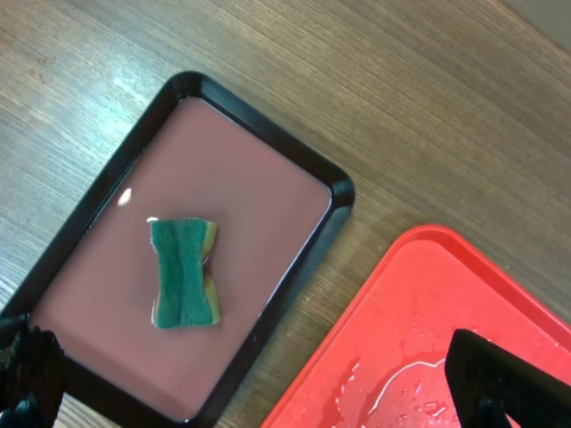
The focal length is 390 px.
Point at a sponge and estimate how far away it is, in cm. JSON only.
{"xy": [184, 272], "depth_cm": 32.5}
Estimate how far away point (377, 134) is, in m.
0.380
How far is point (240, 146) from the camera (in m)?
0.358
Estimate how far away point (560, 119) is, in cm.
40.5
